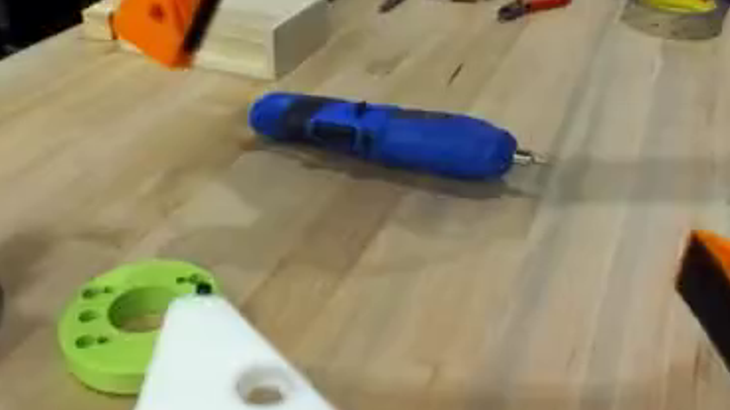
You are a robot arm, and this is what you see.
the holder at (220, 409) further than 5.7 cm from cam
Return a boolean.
true
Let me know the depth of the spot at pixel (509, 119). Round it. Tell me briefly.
Maybe 62 cm.
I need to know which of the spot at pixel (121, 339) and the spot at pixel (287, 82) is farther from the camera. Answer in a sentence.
The spot at pixel (287, 82) is further.
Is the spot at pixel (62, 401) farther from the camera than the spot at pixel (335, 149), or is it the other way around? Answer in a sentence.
That's the spot at pixel (335, 149).
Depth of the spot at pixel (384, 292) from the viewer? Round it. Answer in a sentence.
The depth is 43 cm.
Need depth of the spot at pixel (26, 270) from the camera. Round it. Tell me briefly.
About 44 cm.
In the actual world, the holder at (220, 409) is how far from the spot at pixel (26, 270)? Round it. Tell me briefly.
Close to 39 cm.
